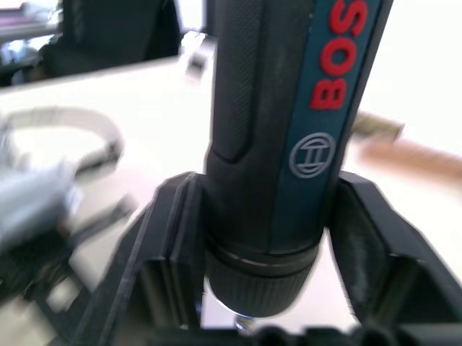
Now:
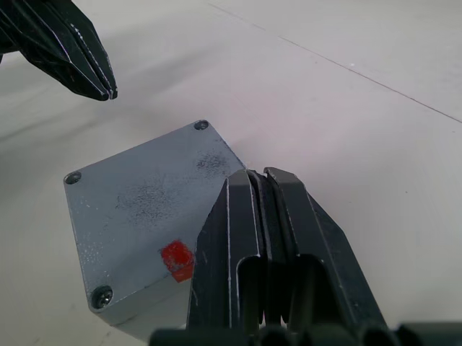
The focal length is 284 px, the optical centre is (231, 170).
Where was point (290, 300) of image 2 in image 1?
on the gripper
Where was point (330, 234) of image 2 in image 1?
on the gripper
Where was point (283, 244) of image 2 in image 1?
on the gripper
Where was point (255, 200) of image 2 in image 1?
on the gripper
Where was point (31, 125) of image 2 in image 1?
out of view
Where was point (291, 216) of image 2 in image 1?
on the gripper
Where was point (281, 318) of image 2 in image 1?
on the gripper
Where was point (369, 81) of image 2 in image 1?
hidden
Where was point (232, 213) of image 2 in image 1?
on the gripper
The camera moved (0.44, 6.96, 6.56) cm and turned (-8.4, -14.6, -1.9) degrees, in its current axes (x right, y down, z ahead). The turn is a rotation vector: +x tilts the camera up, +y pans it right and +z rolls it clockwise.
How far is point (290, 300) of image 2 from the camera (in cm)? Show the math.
Same point in image 1: it moves with the camera, so can't triangulate
Depth by eye ≈ 6.3 cm
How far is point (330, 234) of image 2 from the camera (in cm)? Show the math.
Same point in image 1: it moves with the camera, so can't triangulate
Depth by eye ≈ 6.3 cm
